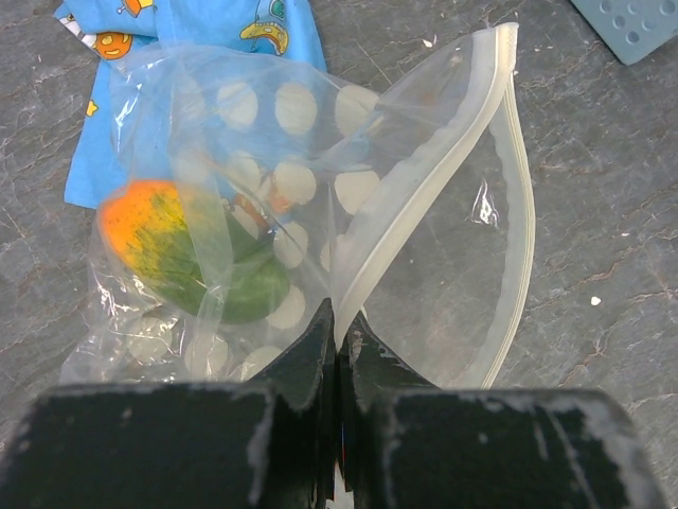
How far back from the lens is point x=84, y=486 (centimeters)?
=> 2.9 centimeters
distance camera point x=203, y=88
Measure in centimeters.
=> 27.9 centimeters
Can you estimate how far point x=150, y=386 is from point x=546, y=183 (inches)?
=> 12.5 inches
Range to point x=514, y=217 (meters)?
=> 0.296 meters
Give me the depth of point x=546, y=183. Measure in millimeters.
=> 300 millimeters
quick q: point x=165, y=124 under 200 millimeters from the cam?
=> Nope
